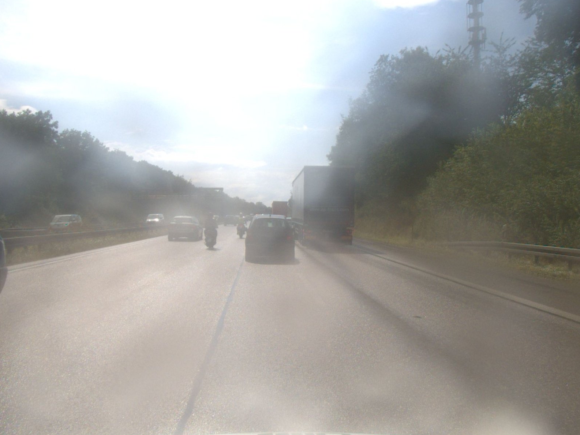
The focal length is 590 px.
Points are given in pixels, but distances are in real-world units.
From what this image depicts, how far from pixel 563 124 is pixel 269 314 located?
67.2 ft

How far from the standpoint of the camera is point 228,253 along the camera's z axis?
24707 mm

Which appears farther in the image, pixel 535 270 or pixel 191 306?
pixel 535 270

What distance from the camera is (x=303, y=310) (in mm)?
9773

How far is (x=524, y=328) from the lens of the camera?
328 inches

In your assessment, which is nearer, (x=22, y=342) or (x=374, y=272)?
(x=22, y=342)

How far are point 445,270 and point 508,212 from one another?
36.0 feet

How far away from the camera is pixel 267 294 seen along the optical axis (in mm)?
11690

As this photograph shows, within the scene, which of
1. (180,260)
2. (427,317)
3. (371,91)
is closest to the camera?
(427,317)

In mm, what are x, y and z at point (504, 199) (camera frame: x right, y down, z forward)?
(9819, -782, 27377)

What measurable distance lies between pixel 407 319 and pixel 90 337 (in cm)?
461

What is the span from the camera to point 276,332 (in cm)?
788

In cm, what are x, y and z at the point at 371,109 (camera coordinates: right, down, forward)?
(870, -1097, 6303)

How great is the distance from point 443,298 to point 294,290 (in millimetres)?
3008

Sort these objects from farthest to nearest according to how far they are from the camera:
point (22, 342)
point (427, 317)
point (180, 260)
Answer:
point (180, 260), point (427, 317), point (22, 342)

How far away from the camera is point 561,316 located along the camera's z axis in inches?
371

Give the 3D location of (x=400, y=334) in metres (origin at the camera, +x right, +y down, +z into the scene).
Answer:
(1.45, 1.47, 7.86)

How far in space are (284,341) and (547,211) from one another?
63.0 ft

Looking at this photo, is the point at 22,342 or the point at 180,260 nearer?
the point at 22,342

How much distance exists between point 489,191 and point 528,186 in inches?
218

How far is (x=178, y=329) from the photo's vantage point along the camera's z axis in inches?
315

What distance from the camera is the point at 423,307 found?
33.6 ft

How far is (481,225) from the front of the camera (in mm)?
29523
